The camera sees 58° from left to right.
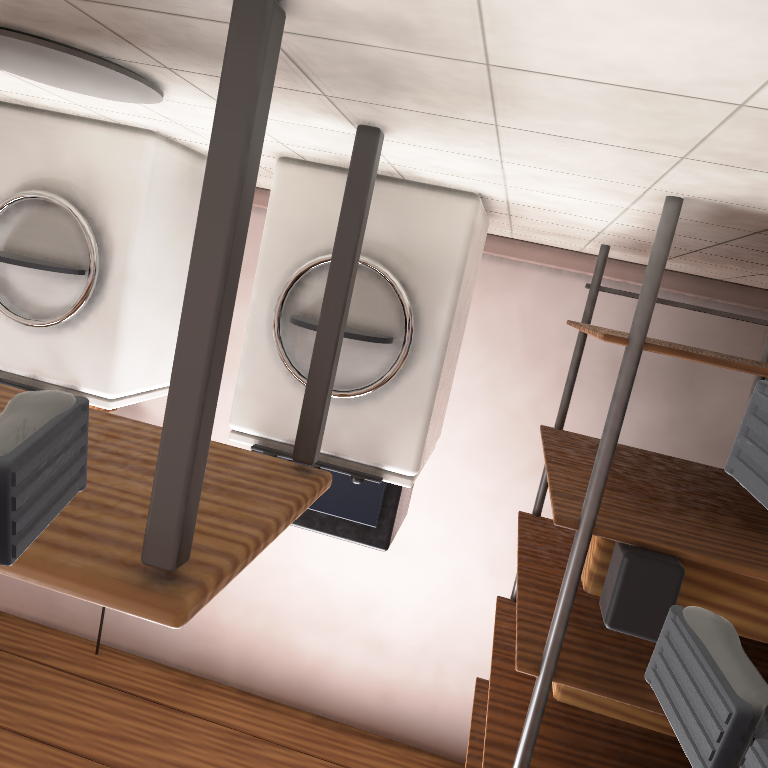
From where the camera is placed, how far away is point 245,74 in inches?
30.94

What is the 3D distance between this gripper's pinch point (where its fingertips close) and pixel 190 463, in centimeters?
75.5

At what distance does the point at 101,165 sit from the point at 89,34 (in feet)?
3.539

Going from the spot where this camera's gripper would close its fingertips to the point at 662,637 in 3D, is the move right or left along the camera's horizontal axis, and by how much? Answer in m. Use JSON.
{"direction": "right", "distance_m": 0.059}

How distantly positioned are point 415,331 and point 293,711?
2.550 metres

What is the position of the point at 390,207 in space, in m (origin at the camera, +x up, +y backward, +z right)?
(0.506, -1.990, 0.019)

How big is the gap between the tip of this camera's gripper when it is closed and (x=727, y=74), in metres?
0.761

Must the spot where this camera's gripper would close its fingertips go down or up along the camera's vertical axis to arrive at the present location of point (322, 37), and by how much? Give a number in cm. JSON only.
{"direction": "up", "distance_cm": 46.5}

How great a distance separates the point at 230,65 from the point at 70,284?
5.331 feet

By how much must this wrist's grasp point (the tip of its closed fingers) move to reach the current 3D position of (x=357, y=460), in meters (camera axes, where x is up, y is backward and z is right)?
(-0.209, -1.955, -0.084)

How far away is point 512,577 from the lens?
3.373 meters

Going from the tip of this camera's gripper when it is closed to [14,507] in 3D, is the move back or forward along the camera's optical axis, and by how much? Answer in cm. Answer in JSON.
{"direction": "back", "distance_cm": 3.2}

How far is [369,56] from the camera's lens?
36.34 inches

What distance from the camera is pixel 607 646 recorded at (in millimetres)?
1779

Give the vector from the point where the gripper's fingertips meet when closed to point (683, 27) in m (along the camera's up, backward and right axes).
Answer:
(0.349, -0.490, 0.271)

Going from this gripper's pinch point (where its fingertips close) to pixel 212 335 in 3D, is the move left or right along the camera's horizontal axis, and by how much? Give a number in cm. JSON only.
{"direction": "left", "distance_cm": 20.9}

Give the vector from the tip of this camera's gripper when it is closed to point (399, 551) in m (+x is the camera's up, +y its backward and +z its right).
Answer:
(-0.816, -3.324, 0.074)

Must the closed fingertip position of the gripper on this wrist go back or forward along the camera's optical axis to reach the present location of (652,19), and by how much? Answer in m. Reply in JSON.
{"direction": "forward", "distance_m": 0.488}

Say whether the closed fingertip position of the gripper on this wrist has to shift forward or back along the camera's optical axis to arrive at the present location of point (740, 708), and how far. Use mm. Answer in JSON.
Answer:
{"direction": "back", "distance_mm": 18}

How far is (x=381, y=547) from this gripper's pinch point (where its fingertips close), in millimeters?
2154
